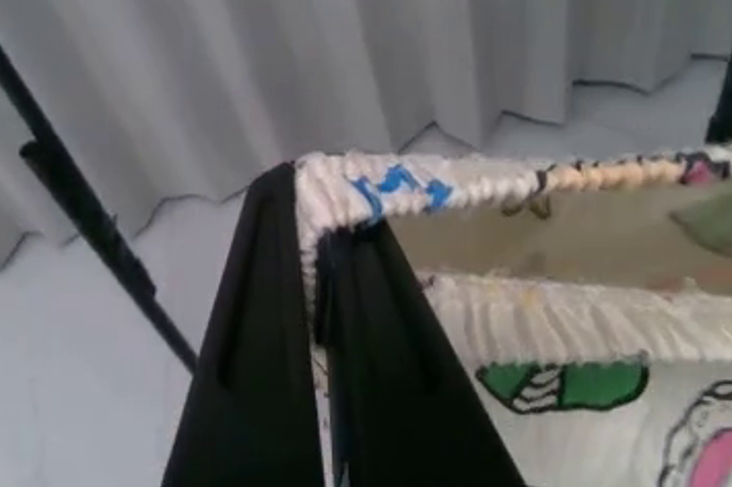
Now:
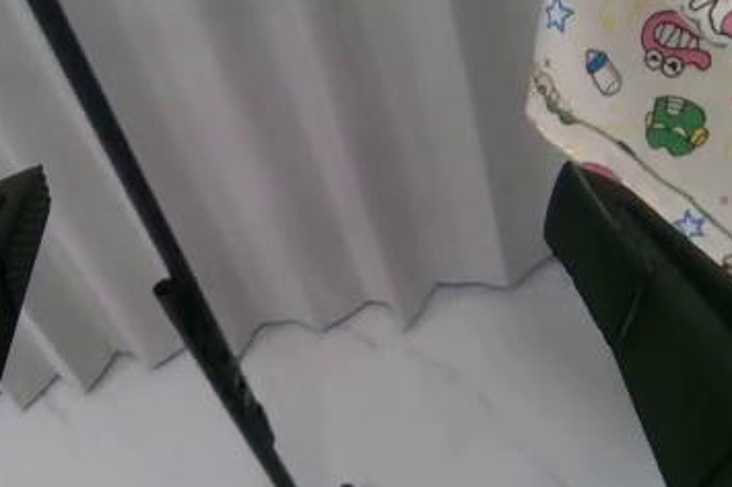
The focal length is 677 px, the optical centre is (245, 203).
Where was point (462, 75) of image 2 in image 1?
out of view
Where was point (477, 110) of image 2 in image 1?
out of view
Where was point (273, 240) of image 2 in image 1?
[169, 118]
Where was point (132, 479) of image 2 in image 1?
[44, 348]
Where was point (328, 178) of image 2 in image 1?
[219, 55]
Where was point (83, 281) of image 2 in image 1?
out of view
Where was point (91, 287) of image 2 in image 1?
out of view
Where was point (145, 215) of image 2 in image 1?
[4, 83]
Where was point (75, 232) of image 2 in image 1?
out of view
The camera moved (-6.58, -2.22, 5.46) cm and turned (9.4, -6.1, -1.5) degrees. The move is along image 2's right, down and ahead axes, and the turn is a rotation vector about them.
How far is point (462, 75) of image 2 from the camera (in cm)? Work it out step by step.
Match in image 1: out of view, so can't triangulate
Depth by eye ≈ 116.5 cm
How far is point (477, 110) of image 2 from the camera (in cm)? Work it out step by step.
Match in image 1: out of view, so can't triangulate
Depth by eye ≈ 120.8 cm
